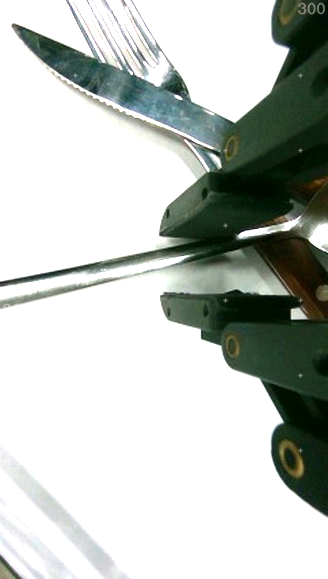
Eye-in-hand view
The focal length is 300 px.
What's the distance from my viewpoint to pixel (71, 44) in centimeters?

11

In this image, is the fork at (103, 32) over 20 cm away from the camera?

no

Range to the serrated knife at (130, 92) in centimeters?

10

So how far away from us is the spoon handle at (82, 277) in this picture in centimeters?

11

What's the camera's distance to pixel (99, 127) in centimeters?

11

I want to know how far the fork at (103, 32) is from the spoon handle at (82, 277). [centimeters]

9

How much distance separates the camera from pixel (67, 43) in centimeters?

11

